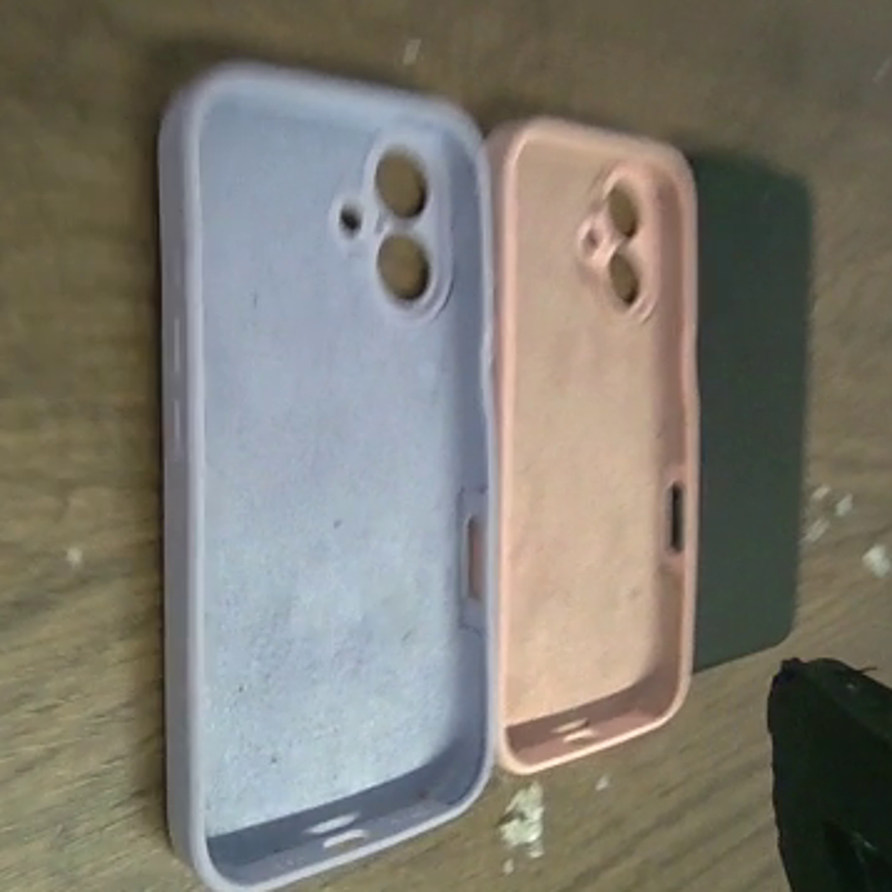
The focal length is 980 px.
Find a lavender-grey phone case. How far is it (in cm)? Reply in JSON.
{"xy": [325, 397], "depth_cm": 19.8}
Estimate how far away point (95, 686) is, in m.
0.172
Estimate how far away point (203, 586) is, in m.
0.179
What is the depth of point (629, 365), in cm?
25.8
